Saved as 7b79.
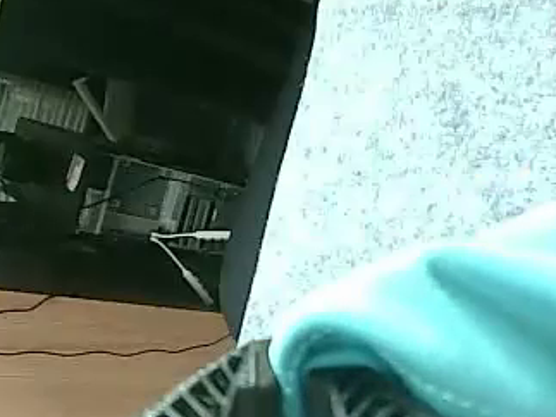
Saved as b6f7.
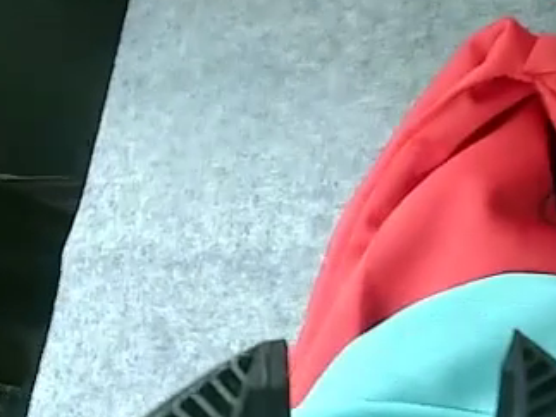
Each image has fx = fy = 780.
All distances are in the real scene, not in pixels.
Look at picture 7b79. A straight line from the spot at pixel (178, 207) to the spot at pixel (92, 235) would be 0.2 m long.
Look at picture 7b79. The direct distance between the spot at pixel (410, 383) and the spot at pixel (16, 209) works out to 1.5 m.
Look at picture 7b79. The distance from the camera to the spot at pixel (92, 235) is 1.6 m.
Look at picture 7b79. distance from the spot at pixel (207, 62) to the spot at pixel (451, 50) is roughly 0.8 m
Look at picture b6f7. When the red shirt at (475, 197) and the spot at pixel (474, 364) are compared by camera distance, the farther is the red shirt at (475, 197).
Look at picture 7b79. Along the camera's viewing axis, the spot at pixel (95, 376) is 1.5 m out.
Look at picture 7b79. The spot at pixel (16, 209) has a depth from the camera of 1.5 m.
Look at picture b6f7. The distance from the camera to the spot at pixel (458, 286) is 0.2 m.
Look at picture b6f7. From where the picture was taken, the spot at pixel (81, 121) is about 0.7 m away.
